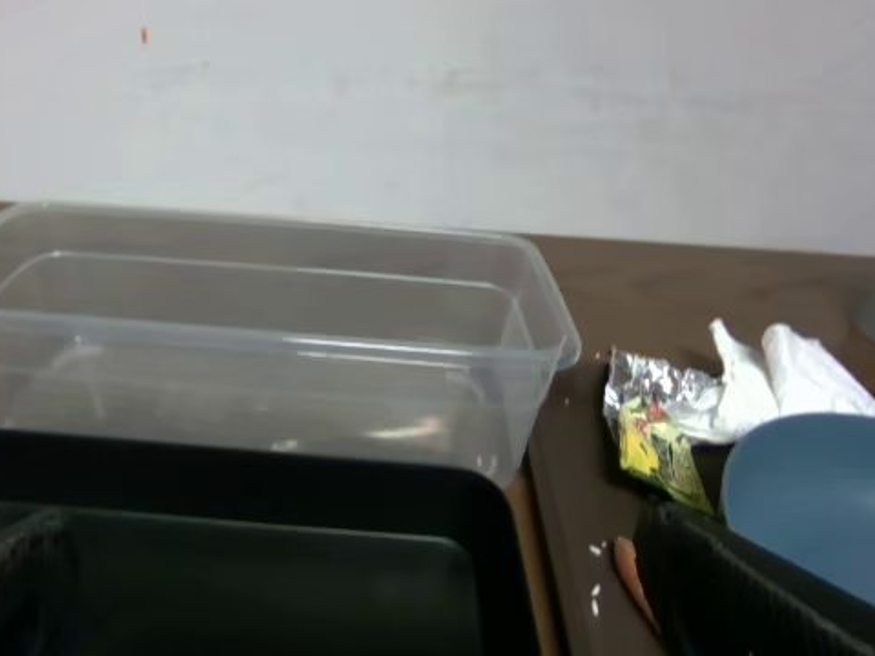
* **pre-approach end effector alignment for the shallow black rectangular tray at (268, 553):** Left by 4.2 centimeters; down by 14.3 centimeters
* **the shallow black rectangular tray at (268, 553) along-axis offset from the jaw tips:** 13.1 centimeters
